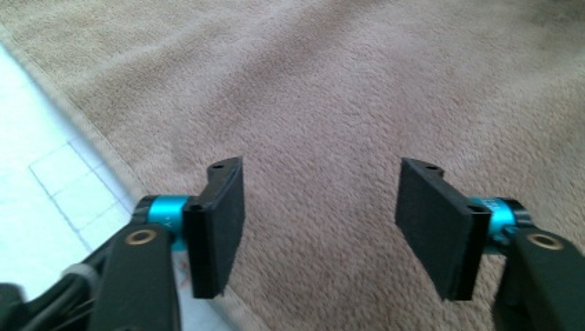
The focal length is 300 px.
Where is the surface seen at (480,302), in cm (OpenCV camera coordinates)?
(7.3, 5.3, 11.5)

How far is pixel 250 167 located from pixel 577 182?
6.50 inches

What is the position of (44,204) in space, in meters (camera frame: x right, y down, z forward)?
(-0.110, 0.017, 0.132)

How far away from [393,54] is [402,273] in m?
0.141

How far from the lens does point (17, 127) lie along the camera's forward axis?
15.4 centimetres

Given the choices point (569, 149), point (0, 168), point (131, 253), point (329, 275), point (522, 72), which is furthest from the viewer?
point (522, 72)

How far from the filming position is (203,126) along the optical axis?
155mm

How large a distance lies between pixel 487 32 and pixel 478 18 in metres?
0.017

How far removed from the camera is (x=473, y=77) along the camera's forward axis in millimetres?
191

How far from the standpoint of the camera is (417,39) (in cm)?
20.8

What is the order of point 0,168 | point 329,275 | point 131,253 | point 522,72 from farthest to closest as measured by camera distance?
1. point 522,72
2. point 0,168
3. point 329,275
4. point 131,253

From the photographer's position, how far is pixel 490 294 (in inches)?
4.35

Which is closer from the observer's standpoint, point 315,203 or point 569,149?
point 315,203

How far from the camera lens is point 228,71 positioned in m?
0.178

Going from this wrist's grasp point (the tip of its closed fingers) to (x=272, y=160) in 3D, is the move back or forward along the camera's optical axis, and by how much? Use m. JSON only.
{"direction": "forward", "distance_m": 0.033}

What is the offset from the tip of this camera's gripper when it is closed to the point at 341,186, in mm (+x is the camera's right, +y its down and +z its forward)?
(13, 3, 28)

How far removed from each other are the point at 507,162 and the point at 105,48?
246 mm

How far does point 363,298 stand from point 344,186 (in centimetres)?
4.9

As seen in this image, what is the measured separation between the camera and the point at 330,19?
0.211 m

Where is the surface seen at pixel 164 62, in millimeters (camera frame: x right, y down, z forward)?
(-77, -62, 180)

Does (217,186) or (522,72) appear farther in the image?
(522,72)

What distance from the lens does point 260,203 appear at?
13.4 centimetres

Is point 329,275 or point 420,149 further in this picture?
point 420,149

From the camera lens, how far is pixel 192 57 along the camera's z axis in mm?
184

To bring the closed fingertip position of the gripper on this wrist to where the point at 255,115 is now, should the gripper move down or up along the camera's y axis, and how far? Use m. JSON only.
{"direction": "up", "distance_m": 0.035}

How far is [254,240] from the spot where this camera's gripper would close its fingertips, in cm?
3.7

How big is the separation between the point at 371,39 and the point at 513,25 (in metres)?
0.116
